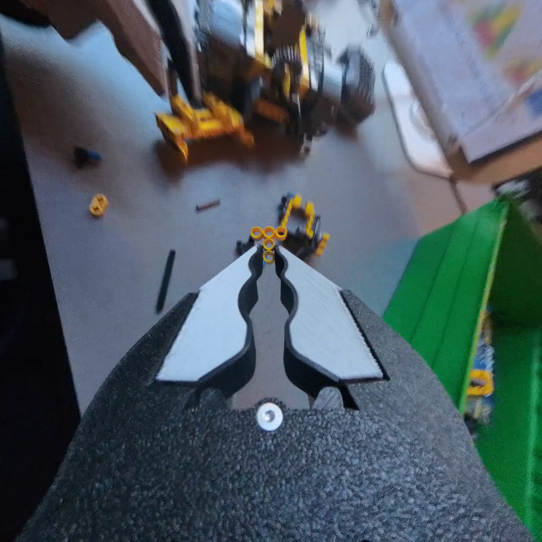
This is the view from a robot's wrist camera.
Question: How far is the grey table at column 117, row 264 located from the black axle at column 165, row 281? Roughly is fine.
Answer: Straight line: 0.03 metres.

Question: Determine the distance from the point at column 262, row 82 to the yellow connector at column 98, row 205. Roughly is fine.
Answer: Approximately 0.17 metres.

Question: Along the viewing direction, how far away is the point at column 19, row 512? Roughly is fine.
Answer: About 0.17 metres from the camera.

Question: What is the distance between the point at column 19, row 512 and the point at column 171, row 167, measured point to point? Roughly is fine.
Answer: My estimate is 0.30 metres.

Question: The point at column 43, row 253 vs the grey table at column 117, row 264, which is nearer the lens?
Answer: I'd say the grey table at column 117, row 264.

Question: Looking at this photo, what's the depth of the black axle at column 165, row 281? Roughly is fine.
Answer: 0.17 metres or so.

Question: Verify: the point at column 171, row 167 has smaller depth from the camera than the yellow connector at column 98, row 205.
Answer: Nope.

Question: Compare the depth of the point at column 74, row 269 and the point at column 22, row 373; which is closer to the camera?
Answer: The point at column 74, row 269 is in front.

